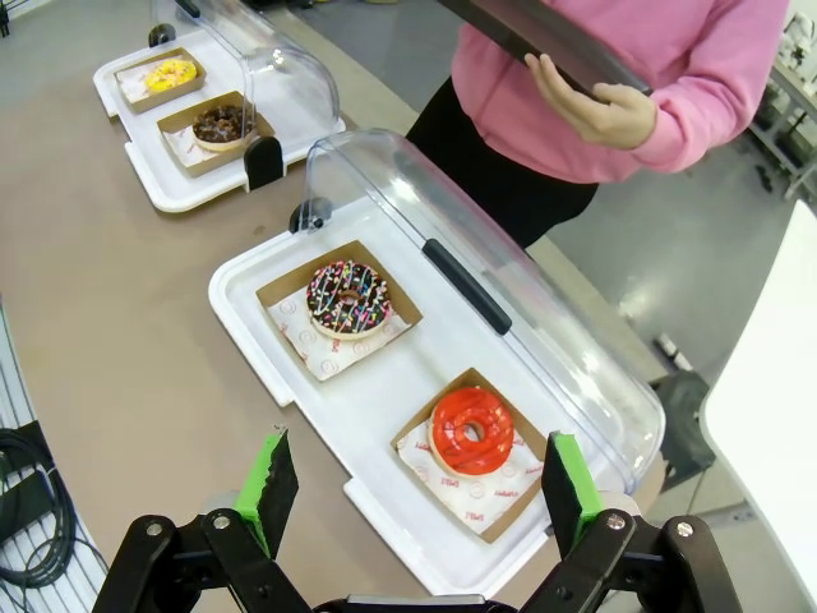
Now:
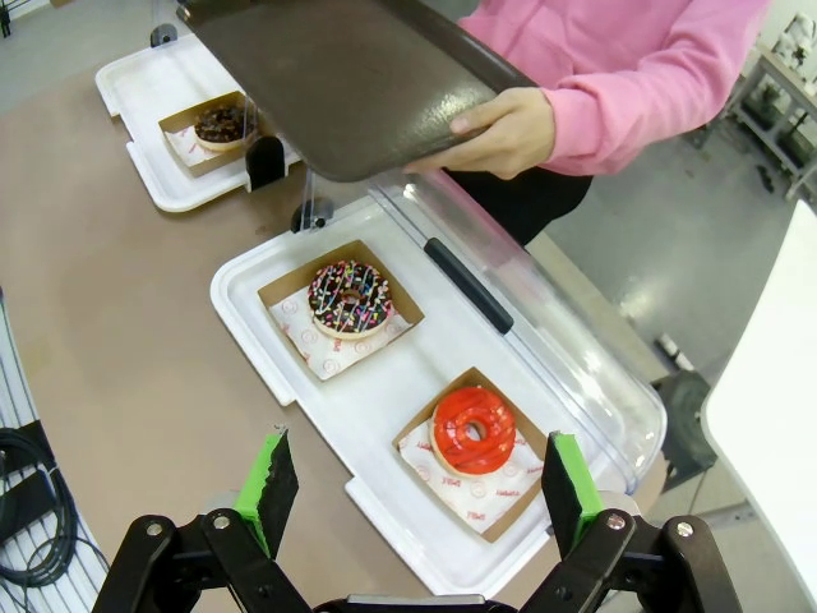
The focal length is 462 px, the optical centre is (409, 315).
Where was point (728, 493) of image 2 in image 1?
[727, 493]
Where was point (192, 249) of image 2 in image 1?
[190, 250]
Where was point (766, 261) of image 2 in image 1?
[765, 261]
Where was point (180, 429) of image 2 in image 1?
[179, 430]
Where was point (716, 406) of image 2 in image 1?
[715, 405]
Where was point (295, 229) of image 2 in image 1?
[293, 229]
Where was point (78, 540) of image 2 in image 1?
[77, 541]
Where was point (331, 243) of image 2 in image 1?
[329, 243]
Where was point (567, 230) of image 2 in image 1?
[566, 231]
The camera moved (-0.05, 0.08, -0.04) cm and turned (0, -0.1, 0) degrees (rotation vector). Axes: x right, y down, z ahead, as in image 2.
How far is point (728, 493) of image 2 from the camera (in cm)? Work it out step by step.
Same point in image 1: (727, 493)
Lens distortion: too large to triangulate
Estimated depth: about 155.4 cm
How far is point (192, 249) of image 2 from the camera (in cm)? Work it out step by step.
Same point in image 1: (190, 250)
Lens distortion: too large to triangulate
Estimated depth: about 53.1 cm
